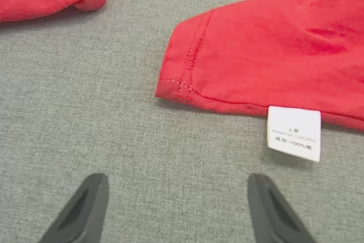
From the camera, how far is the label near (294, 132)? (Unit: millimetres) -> 171 mm
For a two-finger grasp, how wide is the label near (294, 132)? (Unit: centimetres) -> 2.7 cm
